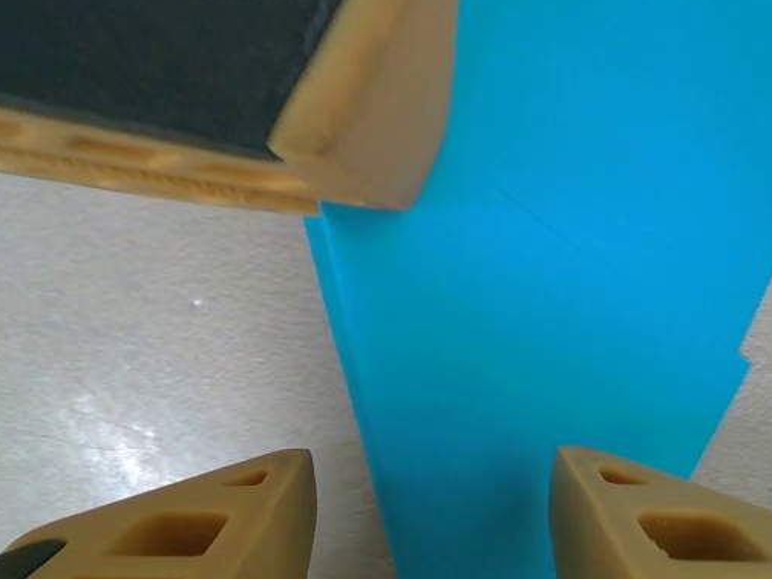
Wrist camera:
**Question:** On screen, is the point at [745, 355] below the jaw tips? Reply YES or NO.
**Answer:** NO

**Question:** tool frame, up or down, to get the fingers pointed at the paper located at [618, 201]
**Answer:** up

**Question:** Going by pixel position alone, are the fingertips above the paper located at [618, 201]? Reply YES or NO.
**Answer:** NO

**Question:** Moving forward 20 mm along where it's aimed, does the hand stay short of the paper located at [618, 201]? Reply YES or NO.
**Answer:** YES

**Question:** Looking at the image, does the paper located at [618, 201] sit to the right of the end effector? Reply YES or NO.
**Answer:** YES

